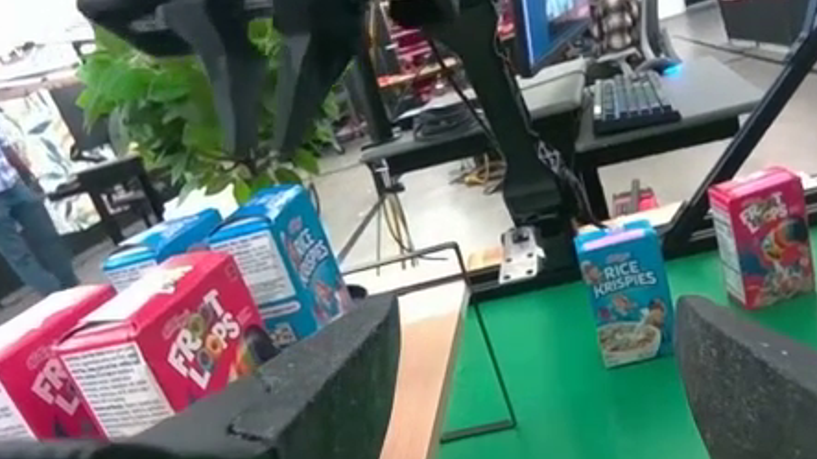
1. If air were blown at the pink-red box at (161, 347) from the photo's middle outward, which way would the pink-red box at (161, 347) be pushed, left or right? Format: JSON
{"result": "left"}
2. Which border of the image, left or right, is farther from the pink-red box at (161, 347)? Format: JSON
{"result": "right"}
